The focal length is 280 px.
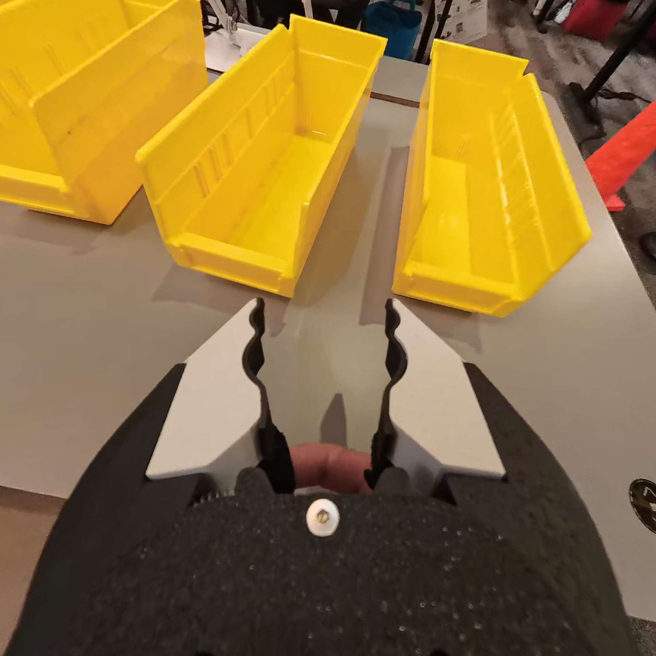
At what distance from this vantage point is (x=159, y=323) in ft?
0.722

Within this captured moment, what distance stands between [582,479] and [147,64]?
19.65 inches

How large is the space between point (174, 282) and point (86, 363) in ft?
0.285

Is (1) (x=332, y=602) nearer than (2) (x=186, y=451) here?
Yes

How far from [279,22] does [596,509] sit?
225.9 centimetres

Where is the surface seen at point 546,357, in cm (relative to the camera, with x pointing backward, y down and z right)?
(-24.5, 2.6, 19.5)

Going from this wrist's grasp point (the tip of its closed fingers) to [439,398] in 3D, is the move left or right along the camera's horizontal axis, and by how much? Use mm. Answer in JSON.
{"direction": "right", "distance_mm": 32}

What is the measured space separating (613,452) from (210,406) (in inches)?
11.55

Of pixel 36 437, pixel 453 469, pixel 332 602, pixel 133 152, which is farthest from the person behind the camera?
pixel 133 152

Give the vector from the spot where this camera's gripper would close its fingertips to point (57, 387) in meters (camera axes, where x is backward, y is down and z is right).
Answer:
(-0.037, 0.056, -0.185)

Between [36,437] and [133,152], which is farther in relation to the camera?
[133,152]

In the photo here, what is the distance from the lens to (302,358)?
0.722 feet

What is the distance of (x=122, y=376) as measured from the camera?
19.8cm

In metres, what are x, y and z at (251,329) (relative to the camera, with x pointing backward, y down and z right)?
(-0.106, 0.001, -0.029)

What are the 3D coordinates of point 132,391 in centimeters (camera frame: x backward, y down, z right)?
(-19.4, 4.4, -13.8)

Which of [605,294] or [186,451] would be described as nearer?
[186,451]

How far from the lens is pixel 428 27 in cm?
183.5

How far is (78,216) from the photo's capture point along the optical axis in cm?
22.9

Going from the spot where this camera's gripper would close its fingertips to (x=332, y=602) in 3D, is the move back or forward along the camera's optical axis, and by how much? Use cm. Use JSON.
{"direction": "back", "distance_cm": 11.2}

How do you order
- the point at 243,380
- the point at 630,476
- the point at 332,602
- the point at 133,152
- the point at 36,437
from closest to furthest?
the point at 332,602, the point at 243,380, the point at 36,437, the point at 630,476, the point at 133,152

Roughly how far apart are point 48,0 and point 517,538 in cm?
48.6

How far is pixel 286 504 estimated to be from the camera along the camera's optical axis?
0.169 feet

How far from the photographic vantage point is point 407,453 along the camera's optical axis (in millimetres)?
68

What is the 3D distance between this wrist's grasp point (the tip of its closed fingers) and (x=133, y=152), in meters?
0.265

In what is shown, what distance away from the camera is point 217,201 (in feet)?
0.766

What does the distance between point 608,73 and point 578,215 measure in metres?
2.928

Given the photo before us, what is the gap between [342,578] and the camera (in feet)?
0.140
